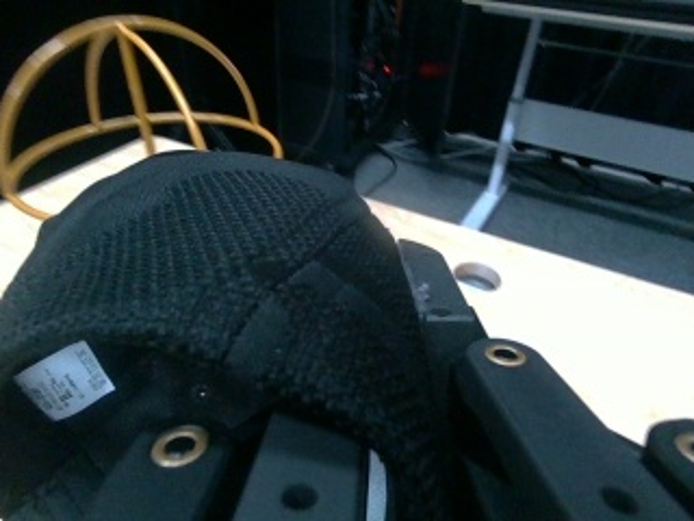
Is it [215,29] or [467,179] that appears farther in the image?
[467,179]

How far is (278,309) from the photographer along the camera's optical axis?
0.06 metres

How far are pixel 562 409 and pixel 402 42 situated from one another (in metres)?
2.23

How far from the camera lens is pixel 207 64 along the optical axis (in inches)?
60.58

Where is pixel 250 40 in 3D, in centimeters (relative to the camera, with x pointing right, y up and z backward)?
(-34.0, 77.6, -165.3)

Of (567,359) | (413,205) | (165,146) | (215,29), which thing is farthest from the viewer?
(413,205)

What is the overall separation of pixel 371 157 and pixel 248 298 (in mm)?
2143

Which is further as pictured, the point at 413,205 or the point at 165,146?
the point at 413,205

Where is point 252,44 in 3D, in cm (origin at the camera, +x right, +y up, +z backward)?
(-33.5, 76.7, -166.5)

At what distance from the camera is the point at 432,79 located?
1.80 metres

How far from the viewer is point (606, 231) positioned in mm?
1732

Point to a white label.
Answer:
(63, 380)

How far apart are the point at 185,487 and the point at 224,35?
68.97 inches

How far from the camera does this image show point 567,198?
191.4cm

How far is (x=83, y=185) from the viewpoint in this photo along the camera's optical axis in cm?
62.0

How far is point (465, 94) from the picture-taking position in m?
2.15

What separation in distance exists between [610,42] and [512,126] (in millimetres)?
434

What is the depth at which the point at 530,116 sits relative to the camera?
1.66m
